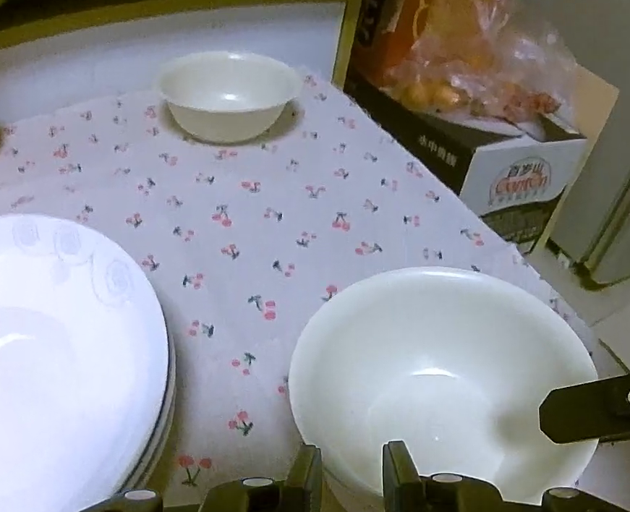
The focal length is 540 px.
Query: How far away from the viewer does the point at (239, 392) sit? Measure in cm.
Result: Around 24.3 cm.
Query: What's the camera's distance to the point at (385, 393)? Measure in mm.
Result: Maybe 212 mm.
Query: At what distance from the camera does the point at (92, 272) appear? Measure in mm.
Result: The camera is 235 mm from the point at (92, 272).
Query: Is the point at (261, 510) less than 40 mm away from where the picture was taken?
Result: No.
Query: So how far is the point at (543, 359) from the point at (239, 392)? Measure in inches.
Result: About 5.4 in.
